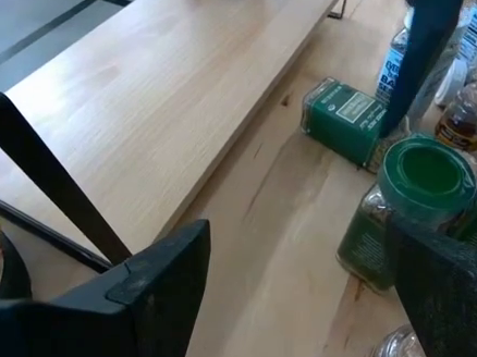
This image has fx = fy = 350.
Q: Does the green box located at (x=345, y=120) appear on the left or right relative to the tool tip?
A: right
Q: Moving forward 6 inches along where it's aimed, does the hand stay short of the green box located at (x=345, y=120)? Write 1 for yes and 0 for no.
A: 1
